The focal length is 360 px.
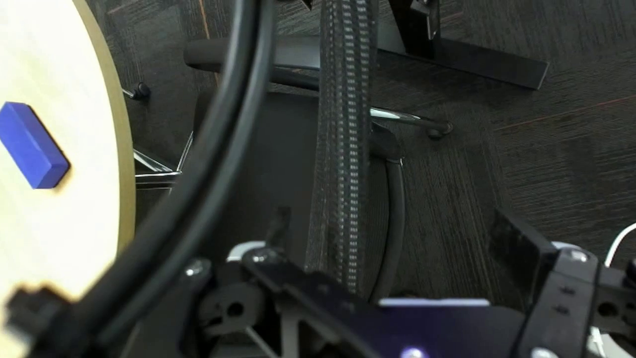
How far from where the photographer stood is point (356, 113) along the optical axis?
151mm

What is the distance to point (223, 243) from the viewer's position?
2.358ft

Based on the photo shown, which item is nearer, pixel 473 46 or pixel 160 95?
pixel 473 46

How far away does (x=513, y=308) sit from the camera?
1045mm

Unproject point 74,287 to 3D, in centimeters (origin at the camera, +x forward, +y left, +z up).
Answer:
(52.1, 35.1, -15.3)

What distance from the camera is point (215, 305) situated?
11.0 centimetres

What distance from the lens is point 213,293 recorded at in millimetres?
107

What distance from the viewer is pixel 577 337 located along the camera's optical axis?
0.075 metres

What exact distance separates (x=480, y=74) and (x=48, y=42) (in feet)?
3.105

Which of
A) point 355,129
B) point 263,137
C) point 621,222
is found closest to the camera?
point 355,129

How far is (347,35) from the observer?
0.488 feet

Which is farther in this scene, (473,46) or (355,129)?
(473,46)

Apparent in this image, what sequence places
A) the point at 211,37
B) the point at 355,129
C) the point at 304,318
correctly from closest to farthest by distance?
the point at 304,318, the point at 355,129, the point at 211,37

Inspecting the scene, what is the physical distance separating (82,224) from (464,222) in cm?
94.7

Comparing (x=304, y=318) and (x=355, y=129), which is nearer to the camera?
(x=304, y=318)

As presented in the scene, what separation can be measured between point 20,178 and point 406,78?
949 mm

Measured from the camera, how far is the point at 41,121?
1.681ft

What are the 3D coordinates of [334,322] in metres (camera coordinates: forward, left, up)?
(0.081, -0.003, -0.032)

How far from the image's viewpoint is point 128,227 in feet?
1.626

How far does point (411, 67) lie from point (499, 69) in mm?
241

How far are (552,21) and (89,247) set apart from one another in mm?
1152

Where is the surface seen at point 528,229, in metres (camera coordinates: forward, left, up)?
(0.134, -0.076, -0.018)

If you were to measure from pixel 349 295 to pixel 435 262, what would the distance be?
3.599 feet
